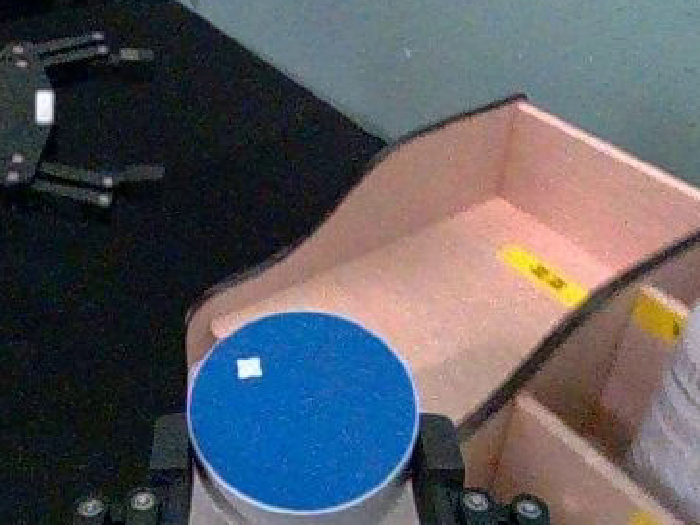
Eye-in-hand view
Operator: What's the camera's distance to the spot at pixel (570, 279), in inches? Roughly is fine.
Robot: 14
Operator: dist the spot at pixel (589, 122) to the spot at pixel (570, 279), in inches? Roughly is fine.
Robot: 5
Operator: I'd like the distance from the camera to the spot at pixel (691, 522). Report lengths in inches. Roughly is fine.
Robot: 10
Operator: Estimate how far from the lens the spot at pixel (575, 331) is. Report lengths in inches. Roughly is fine.
Robot: 11
Operator: Which of these two is further from the camera: the spot at pixel (656, 189), the spot at pixel (50, 397)?
Robot: spot at pixel (50, 397)
Operator: What distance is the spot at pixel (589, 122) from the camera at, in inches? Roughly is fine.
Robot: 18
